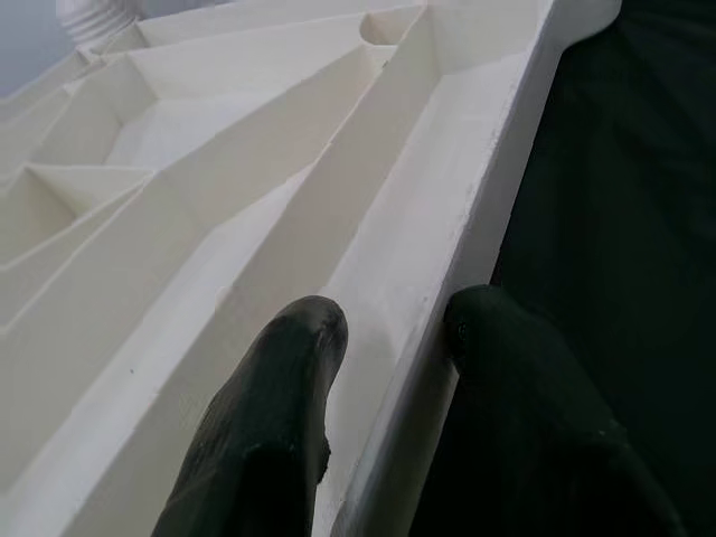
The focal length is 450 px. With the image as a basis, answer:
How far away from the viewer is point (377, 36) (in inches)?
8.48

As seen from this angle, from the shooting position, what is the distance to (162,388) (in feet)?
0.331

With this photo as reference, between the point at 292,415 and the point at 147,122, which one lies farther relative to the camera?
the point at 147,122

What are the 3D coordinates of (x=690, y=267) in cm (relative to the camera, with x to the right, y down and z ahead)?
(9.3, 0.2, 12.5)

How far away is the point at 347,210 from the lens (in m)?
0.161

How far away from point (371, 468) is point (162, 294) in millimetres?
118

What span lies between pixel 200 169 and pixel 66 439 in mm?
102

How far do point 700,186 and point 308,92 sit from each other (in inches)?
5.89

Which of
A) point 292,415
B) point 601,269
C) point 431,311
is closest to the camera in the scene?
point 292,415

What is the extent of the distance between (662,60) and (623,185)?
8.2 cm

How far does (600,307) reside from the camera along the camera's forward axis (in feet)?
0.408

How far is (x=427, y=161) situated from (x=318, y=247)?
0.061m

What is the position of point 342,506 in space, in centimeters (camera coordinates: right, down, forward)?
(-0.2, 4.1, 7.5)

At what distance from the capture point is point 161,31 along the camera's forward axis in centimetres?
29.7

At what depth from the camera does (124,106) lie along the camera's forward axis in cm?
28.2

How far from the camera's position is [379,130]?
177mm

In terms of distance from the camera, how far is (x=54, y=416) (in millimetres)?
137

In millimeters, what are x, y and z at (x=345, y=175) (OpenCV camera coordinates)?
(-4, -31, 162)

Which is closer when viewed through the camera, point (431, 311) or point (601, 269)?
point (431, 311)

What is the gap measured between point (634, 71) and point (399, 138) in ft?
0.352

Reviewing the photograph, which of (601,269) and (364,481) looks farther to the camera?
(601,269)

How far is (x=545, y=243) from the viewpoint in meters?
0.143

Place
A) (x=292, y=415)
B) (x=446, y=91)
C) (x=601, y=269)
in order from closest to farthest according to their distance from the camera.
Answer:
(x=292, y=415)
(x=601, y=269)
(x=446, y=91)
